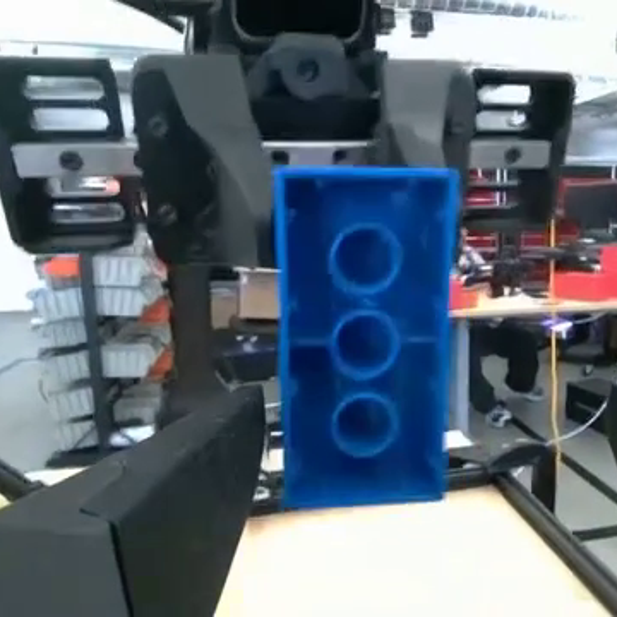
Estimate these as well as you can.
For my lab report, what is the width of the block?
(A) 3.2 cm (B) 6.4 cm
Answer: A
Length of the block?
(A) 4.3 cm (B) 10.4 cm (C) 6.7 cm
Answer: C
